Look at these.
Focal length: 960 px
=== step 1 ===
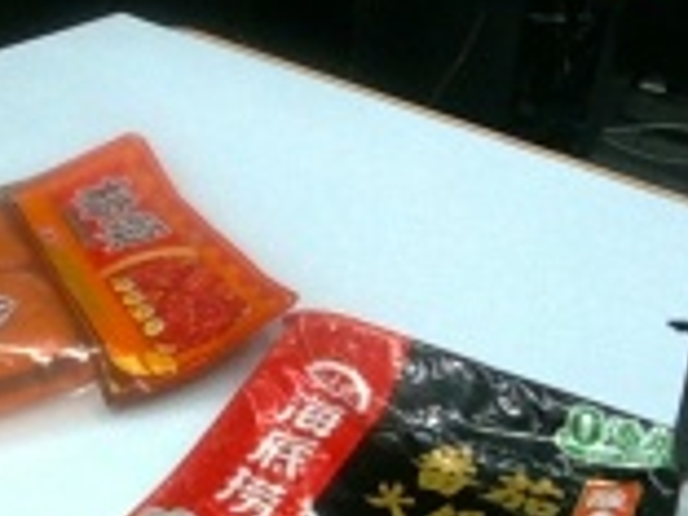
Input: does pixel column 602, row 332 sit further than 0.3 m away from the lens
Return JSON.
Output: {"result": true}
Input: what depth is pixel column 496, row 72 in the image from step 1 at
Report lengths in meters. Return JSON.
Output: {"result_m": 1.74}
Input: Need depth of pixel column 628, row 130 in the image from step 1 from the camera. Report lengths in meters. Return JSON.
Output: {"result_m": 2.16}
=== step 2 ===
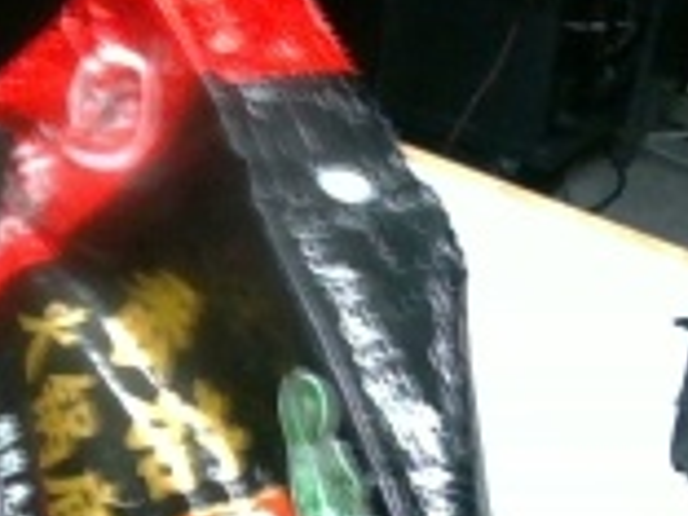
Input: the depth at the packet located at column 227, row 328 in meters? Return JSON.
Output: {"result_m": 0.18}
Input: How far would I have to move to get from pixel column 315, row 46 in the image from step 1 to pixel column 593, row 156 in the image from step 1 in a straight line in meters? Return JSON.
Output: {"result_m": 0.66}
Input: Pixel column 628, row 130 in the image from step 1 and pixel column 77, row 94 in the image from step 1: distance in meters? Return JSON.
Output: {"result_m": 1.74}
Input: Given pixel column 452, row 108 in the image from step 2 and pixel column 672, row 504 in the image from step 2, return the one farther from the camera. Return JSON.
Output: {"result": "pixel column 452, row 108 in the image from step 2"}
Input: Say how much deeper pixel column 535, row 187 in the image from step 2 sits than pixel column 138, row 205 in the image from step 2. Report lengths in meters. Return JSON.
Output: {"result_m": 1.71}
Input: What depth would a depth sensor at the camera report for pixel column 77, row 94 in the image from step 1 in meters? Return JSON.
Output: {"result_m": 0.61}
